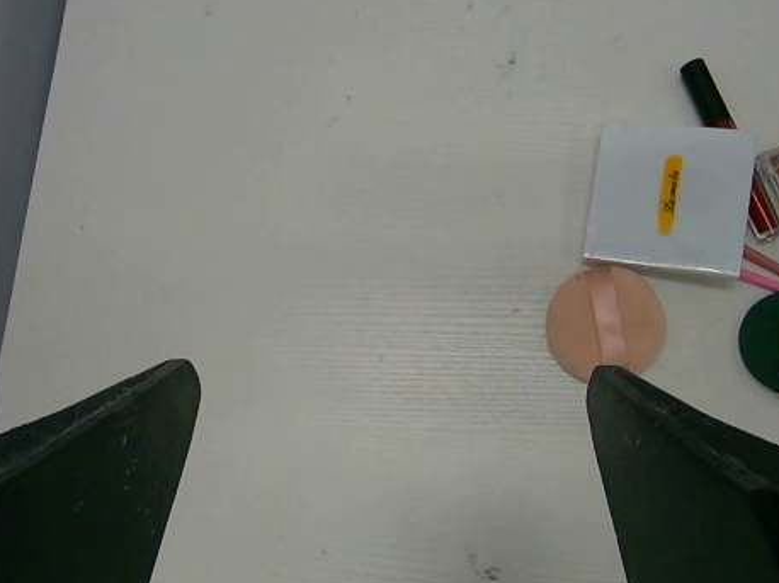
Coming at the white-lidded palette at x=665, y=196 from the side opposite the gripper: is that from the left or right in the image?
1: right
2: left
1
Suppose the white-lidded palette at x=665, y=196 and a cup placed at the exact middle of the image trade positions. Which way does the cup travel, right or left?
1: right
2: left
1
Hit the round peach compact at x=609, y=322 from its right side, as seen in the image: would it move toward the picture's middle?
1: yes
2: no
1
